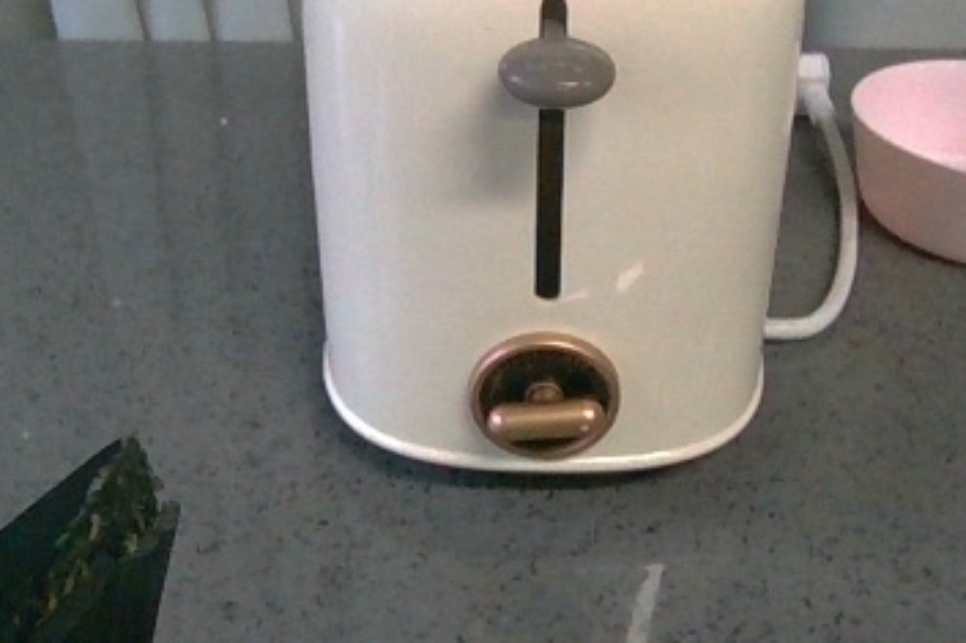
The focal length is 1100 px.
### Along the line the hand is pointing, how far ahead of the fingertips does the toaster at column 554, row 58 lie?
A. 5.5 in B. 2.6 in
A

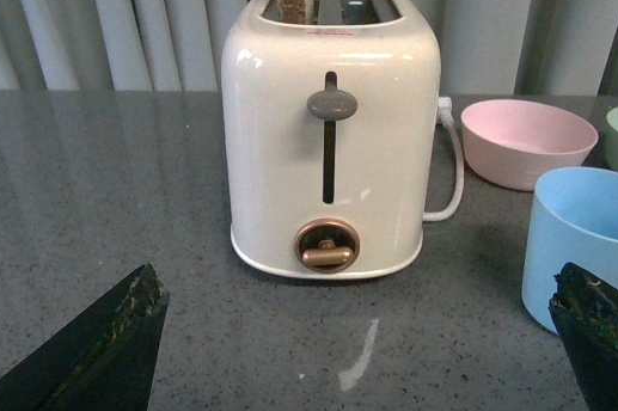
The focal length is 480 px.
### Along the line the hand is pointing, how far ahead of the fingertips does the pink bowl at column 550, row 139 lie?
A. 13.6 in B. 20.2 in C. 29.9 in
A

